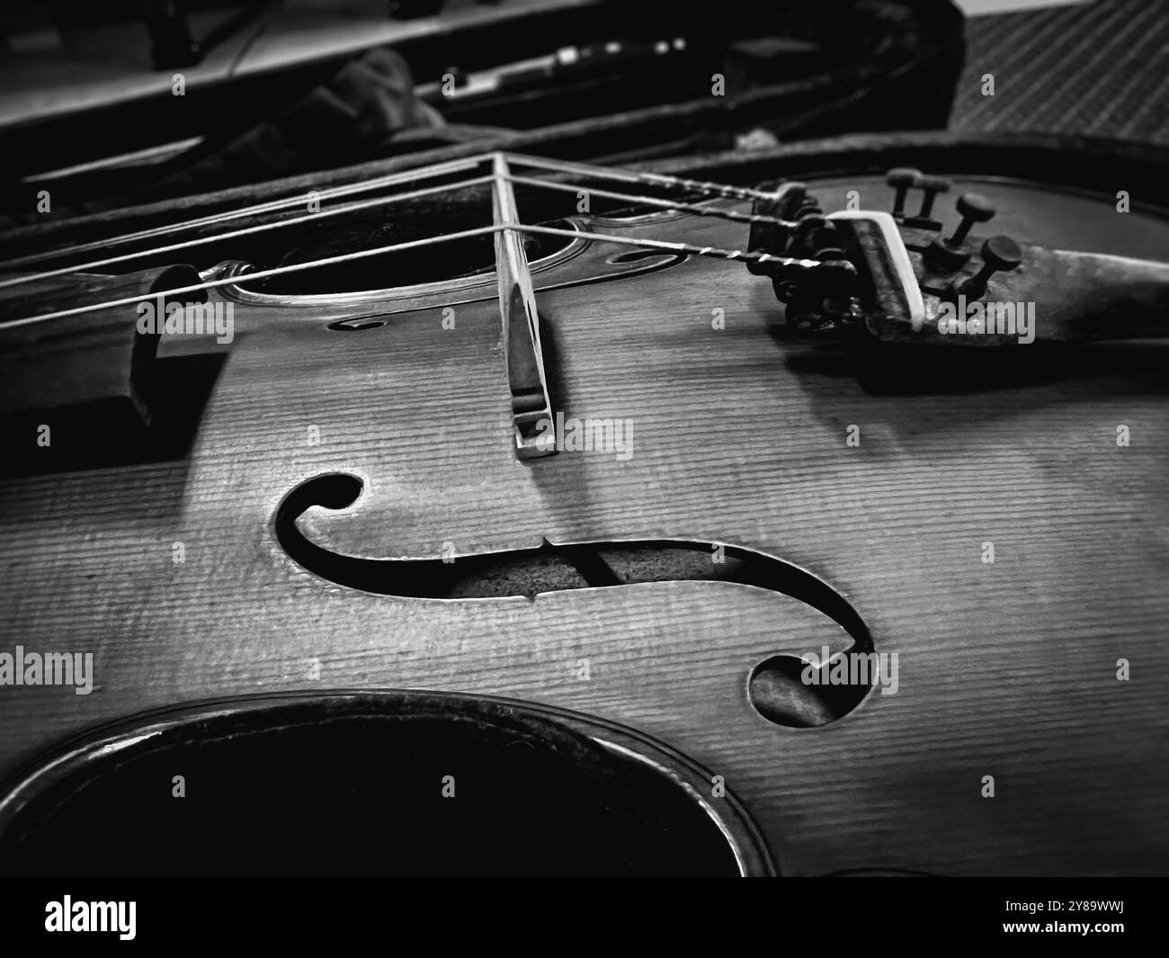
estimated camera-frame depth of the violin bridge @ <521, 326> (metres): 0.129
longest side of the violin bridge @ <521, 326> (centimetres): 3.9
